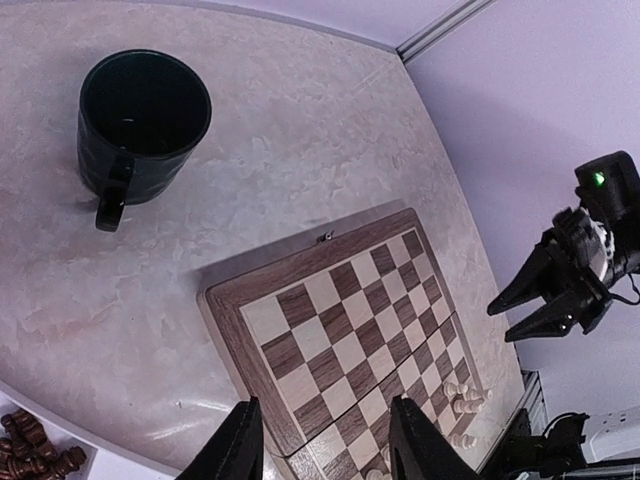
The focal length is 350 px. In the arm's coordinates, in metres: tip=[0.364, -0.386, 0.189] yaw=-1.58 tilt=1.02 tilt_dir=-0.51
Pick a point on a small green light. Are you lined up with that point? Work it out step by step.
Small green light: at (598, 178)
Going straight down, the gripper lands at: (171, 387)
Error right in the picture ≈ 0.286 m
Error up in the picture ≈ 0.163 m
Picture right, in the arm's axes = (cos(yaw), sin(yaw)) = (cos(-1.58), sin(-1.58)) = (-0.009, -1.000)
Picture up, in the arm's axes = (-sin(yaw), cos(yaw)) = (1.000, -0.009)
Move = error right × picture right + error up × picture up = 0.286 × (-0.009, -1.000) + 0.163 × (1.000, -0.009) = (0.160, -0.287) m
New position = tip + move = (0.364, -0.386) + (0.160, -0.287) = (0.524, -0.673) m
Length of the move = √(0.160² + (-0.287)²) = 0.329 m
Lined up (within 0.02 m)? 0.329 ≥ 0.02, so no
